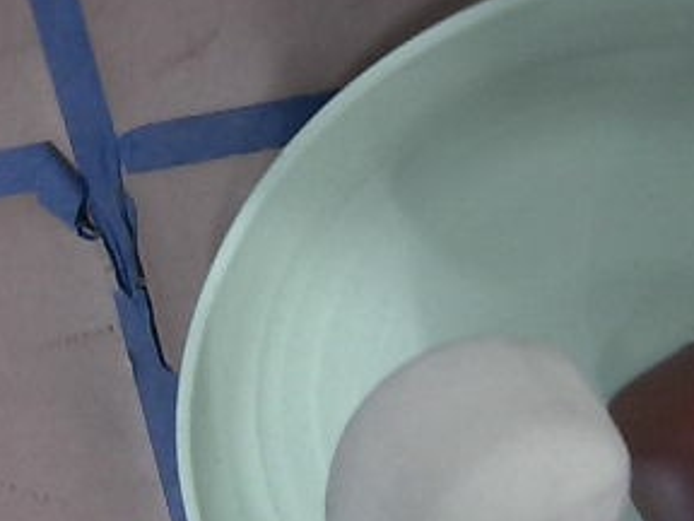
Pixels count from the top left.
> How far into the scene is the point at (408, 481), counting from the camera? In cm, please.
15
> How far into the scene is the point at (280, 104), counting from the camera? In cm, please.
24
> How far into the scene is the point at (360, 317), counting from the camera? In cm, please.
25
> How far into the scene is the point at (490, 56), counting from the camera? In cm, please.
21
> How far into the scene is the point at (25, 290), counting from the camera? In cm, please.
25
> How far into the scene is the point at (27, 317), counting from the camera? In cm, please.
25
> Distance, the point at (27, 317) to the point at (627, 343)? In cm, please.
13
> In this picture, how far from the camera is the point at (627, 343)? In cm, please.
25
